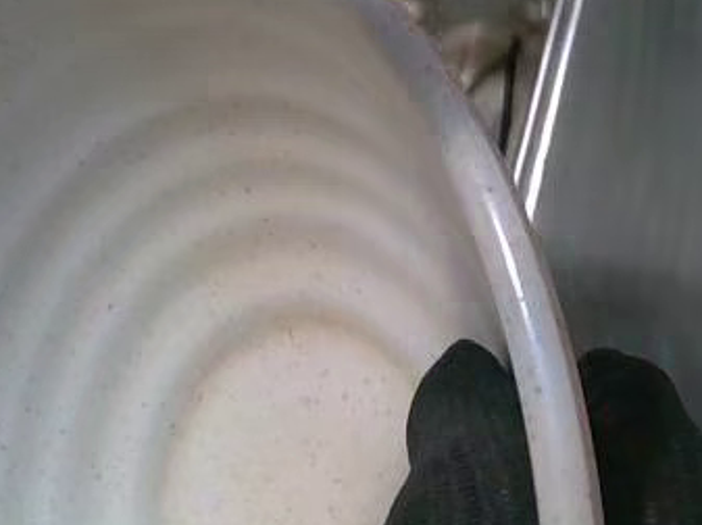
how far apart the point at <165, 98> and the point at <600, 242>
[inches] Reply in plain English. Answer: The point at <165, 98> and the point at <600, 242> are 13.2 in apart.
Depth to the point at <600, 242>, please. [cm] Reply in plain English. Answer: Measured from the camera, the point at <600, 242> is 43.2 cm away.
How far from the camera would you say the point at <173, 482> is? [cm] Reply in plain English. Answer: The distance from the camera to the point at <173, 482> is 16.3 cm.
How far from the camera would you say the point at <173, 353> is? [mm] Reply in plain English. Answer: The camera is separated from the point at <173, 353> by 162 mm.
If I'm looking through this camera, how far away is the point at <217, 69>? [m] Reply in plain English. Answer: The range from the camera to the point at <217, 69> is 0.128 m.
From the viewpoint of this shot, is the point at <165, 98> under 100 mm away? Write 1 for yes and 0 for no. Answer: 0
